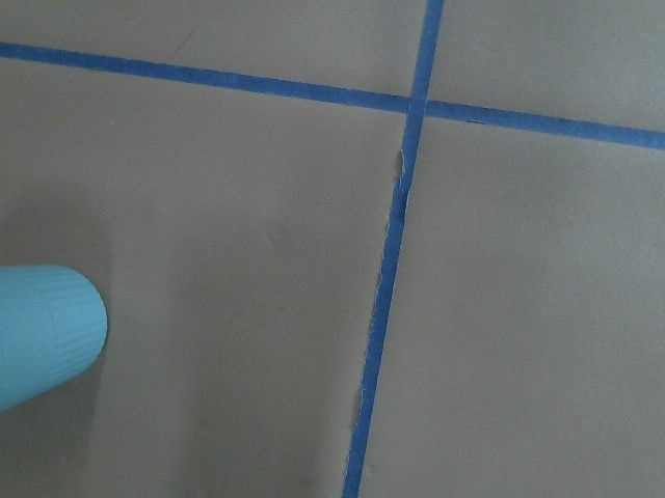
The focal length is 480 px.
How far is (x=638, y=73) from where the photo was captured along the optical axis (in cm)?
28.2

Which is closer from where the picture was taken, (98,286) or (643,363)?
(643,363)

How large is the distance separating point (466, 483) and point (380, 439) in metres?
0.058

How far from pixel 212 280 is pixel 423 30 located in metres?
0.204

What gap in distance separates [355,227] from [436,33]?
0.421 ft

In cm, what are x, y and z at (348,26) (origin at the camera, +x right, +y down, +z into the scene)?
(0.9, -13.7, 29.8)

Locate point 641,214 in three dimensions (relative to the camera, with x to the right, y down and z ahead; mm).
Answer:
(182, -20, 284)

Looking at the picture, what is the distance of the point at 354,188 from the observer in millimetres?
300

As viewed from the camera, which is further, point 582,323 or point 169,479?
point 169,479

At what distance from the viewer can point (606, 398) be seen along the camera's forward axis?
0.288 metres

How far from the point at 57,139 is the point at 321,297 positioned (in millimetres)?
204

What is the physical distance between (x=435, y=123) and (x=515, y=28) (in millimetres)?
74

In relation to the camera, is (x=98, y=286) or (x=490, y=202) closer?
(x=490, y=202)

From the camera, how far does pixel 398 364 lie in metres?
0.299

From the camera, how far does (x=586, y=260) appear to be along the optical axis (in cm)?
28.7

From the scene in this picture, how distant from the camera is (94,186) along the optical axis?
1.038 ft

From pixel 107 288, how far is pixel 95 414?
8.5cm

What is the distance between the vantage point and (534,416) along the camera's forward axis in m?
0.292

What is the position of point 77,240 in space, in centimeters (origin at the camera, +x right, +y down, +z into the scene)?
(-17.0, -0.5, 31.9)

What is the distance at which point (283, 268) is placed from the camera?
1.001 ft

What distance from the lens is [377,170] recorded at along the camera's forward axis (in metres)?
0.298
